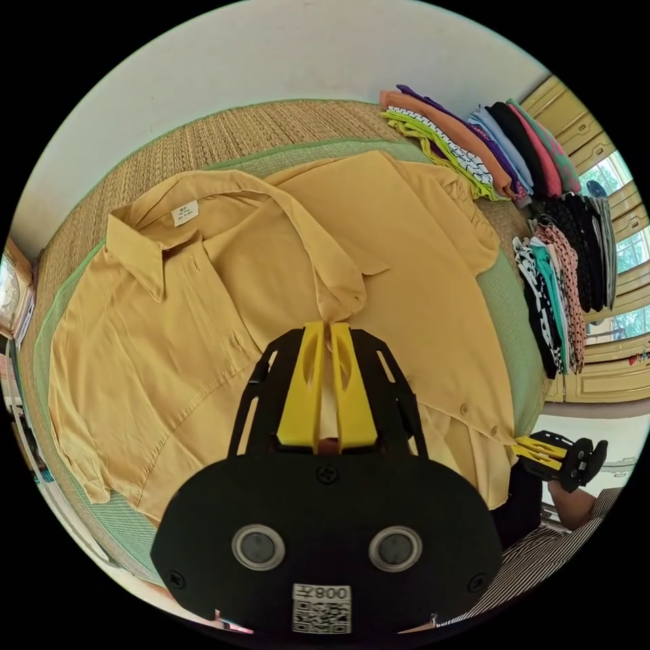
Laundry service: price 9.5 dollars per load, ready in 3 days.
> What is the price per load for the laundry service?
9.5 dollars
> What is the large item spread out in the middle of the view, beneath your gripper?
a yellow shirt
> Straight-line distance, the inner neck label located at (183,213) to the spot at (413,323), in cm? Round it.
29 cm
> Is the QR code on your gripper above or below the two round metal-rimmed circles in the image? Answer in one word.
Below
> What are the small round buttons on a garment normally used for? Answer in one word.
Fastening
